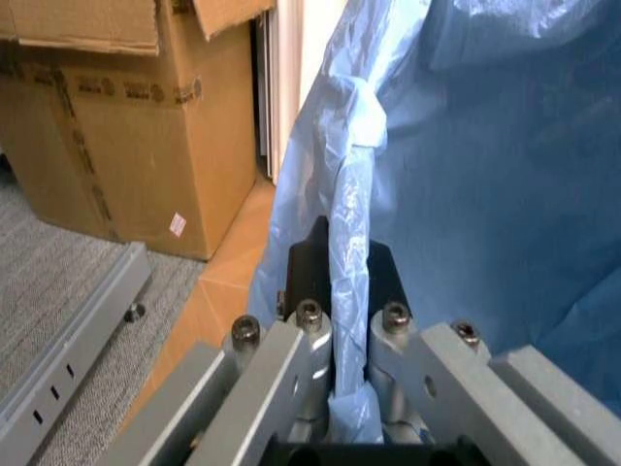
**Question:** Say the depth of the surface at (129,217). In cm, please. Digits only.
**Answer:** 75.3

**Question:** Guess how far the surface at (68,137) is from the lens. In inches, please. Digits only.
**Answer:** 26.7

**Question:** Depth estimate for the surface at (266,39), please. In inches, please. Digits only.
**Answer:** 32.8

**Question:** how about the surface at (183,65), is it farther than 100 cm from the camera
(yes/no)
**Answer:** no

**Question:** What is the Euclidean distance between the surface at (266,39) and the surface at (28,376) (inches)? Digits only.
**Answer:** 28.8

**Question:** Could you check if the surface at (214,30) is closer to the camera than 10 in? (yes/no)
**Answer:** no

